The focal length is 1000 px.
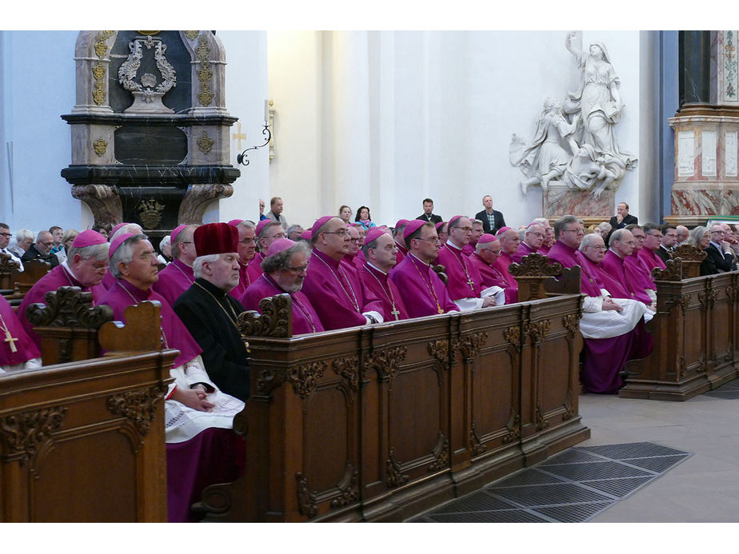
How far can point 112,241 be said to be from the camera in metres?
4.99

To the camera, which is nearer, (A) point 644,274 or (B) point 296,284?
(B) point 296,284

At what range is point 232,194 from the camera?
12.2 meters

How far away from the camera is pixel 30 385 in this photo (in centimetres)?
307

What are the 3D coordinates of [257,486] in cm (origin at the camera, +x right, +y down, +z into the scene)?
(-47, 88, 421)

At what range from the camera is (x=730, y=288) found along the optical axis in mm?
9914

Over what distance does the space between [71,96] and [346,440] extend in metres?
8.12

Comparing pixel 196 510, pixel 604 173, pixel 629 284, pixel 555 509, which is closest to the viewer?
pixel 196 510

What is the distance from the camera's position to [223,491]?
14.0 feet

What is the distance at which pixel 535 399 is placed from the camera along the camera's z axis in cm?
641

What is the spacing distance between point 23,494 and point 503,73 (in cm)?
1695

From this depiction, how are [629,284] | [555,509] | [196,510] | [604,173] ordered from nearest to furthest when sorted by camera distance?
[196,510]
[555,509]
[629,284]
[604,173]

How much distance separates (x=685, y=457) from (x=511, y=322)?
152 cm

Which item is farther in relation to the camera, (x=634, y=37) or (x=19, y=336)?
(x=634, y=37)

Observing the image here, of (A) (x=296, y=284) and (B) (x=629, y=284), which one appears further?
(B) (x=629, y=284)

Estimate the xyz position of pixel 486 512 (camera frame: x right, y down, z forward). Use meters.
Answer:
(0.61, 1.22, 5.18)

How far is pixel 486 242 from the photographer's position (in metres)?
9.85

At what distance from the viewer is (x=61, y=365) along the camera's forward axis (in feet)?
10.6

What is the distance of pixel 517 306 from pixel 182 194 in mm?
5992

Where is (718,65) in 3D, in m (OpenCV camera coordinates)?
(5.80, -3.52, 16.58)

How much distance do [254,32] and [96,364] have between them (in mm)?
10747

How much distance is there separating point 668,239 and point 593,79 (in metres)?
6.73

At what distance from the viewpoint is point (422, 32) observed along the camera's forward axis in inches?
709
